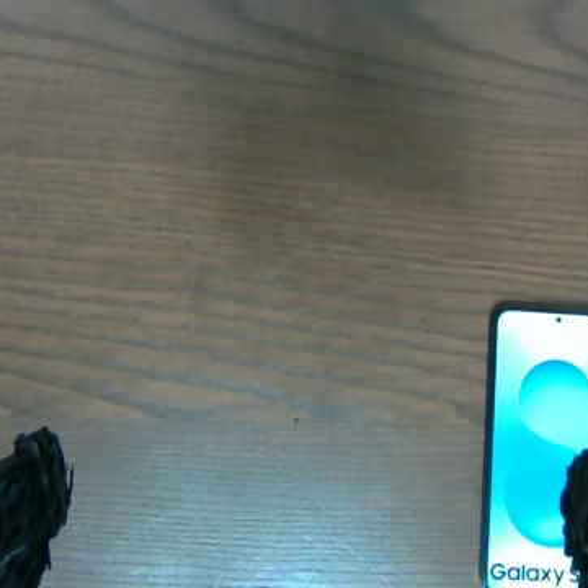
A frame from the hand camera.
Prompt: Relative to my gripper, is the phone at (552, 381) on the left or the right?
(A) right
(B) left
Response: (A) right

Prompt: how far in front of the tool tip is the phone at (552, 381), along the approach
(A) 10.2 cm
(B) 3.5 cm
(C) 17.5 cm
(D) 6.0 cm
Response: (C) 17.5 cm

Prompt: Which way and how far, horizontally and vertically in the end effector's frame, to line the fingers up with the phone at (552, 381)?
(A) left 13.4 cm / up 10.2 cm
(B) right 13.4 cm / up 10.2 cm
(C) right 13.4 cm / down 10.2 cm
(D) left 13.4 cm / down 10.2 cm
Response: (C) right 13.4 cm / down 10.2 cm

